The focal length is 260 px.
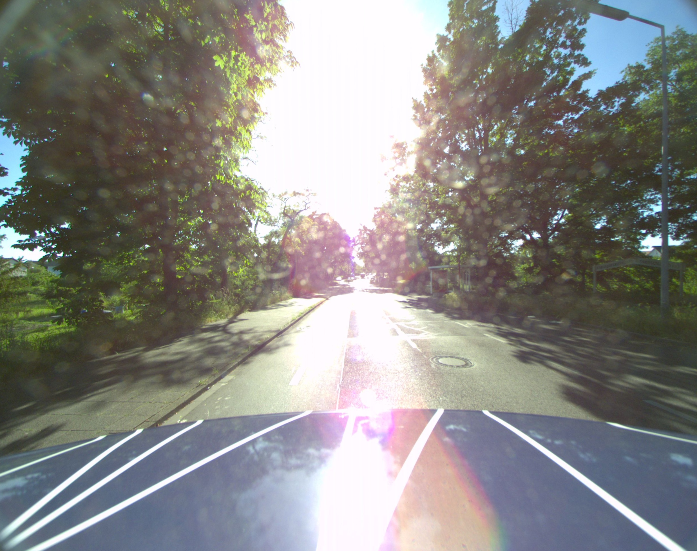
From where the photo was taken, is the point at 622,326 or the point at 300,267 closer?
the point at 622,326

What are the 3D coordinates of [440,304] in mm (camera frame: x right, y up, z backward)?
(5304, -1685, -14624)

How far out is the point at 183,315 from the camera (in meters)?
9.11

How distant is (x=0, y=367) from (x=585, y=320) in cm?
1334

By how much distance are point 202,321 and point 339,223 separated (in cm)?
3985

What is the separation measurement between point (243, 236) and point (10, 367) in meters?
8.91

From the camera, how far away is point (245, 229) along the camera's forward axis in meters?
10.3

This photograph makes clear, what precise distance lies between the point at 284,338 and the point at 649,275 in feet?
80.4

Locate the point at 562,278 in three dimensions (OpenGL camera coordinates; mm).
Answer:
(17388, -261, -20473)

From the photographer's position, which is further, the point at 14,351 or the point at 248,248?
the point at 248,248

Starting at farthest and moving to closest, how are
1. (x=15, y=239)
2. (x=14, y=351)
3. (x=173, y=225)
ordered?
(x=173, y=225) > (x=15, y=239) > (x=14, y=351)

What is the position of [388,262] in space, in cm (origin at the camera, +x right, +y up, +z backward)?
(704, 223, -4503)

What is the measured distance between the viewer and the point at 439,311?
42.0 ft

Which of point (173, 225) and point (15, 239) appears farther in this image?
point (173, 225)

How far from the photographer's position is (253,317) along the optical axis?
11.0m

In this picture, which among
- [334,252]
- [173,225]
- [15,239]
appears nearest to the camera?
[15,239]

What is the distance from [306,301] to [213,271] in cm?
800

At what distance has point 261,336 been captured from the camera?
7.57 m

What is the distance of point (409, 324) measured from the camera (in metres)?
9.15

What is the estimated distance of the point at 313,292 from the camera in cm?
2923

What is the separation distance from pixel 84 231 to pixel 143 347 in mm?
4008

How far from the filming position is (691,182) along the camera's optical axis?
10.9 m

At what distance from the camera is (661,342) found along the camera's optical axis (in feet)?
18.6
